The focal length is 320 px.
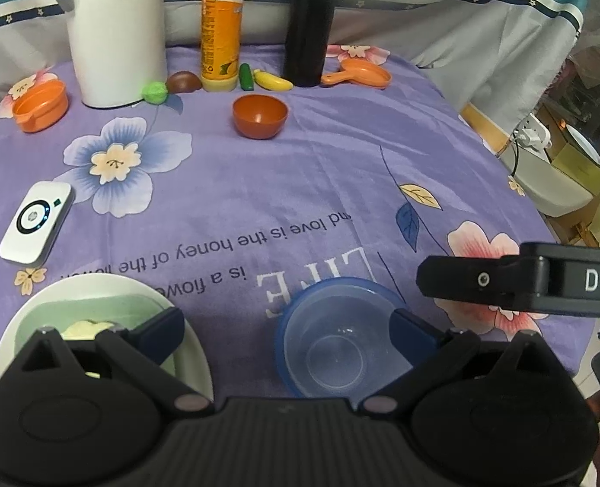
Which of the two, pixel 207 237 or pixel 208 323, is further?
pixel 207 237

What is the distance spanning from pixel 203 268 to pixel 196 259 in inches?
0.43

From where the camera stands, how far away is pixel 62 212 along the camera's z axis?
0.254 metres

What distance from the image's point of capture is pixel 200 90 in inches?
16.33

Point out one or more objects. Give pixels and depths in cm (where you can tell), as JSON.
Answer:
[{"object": "black flask", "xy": [307, 20], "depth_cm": 37.3}, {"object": "orange pan", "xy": [357, 74], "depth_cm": 49.8}, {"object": "white plate", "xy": [11, 339]}, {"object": "pale green dish", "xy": [109, 307], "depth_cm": 21.1}, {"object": "brown bowl", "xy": [260, 116], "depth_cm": 36.9}, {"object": "orange bottle", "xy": [221, 24], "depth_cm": 32.8}]

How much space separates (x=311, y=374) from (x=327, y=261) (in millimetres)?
102

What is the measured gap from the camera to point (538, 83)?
45.8 cm

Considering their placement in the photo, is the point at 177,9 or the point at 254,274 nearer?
the point at 254,274

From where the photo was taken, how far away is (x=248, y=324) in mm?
241

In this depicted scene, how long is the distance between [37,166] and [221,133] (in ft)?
0.796

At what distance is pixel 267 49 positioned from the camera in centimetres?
49.9

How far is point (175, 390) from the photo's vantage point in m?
0.065

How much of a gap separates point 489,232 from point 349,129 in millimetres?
224

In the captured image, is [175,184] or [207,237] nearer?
[207,237]

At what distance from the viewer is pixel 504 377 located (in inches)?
2.51

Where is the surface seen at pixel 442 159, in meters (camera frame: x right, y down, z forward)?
(0.200, -0.115, 0.406)

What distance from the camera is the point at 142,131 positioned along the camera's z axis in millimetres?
348

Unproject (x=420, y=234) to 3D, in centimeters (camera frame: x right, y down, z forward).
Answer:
(12.7, -0.9, 32.0)
